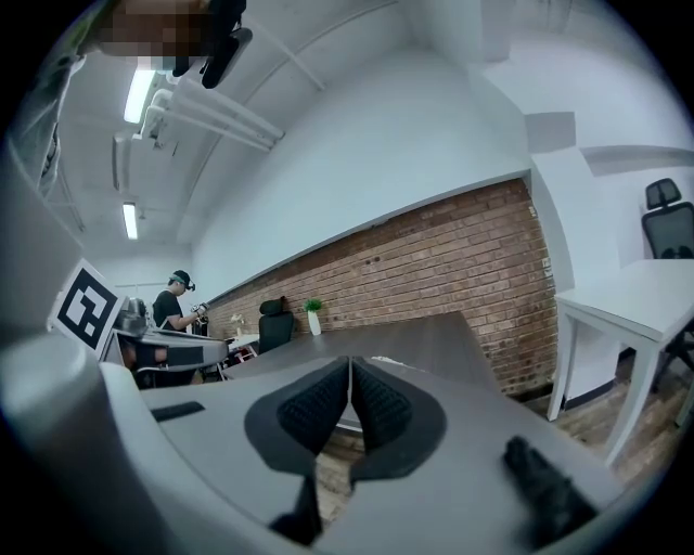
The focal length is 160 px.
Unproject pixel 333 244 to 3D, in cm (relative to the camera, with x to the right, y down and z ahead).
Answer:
(-13.5, -25.9, 128.2)

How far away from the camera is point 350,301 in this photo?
48.48 inches

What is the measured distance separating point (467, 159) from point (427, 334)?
977 millimetres

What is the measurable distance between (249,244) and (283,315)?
0.91 meters

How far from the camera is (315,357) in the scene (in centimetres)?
77.1

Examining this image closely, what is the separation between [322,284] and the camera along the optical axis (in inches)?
53.24

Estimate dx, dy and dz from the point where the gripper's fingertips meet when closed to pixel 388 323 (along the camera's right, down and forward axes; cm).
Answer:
(26.7, 26.4, 96.6)

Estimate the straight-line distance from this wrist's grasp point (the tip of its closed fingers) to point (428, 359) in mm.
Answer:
515

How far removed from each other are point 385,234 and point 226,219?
2342mm

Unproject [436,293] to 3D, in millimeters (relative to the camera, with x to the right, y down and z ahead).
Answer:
(532, 101, 944)

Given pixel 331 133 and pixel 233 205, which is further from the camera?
pixel 233 205

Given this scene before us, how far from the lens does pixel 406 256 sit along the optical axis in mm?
1026

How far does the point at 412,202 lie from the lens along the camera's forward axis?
859mm

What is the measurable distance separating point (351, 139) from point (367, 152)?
0.677 ft

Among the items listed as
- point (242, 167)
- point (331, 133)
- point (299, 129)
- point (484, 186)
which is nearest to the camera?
point (484, 186)

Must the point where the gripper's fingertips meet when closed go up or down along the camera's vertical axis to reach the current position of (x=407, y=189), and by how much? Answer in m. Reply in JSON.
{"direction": "up", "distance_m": 0.570}

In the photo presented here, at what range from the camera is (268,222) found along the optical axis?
147.9 cm

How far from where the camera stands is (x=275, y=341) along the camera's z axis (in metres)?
1.38

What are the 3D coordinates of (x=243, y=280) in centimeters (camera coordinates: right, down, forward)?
(-127.8, 3.9, 175.3)

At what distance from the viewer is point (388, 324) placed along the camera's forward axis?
104.3 centimetres

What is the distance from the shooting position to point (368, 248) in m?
1.15

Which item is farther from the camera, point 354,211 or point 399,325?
point 354,211

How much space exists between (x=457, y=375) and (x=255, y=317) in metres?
2.17

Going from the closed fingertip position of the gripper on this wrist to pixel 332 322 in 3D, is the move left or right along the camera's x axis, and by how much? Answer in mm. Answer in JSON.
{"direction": "left", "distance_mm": 143}

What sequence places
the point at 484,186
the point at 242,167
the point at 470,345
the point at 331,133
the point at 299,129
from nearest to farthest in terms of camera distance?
the point at 470,345
the point at 484,186
the point at 331,133
the point at 299,129
the point at 242,167

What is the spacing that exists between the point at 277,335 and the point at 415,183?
162.2cm

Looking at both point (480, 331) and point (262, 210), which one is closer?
point (480, 331)
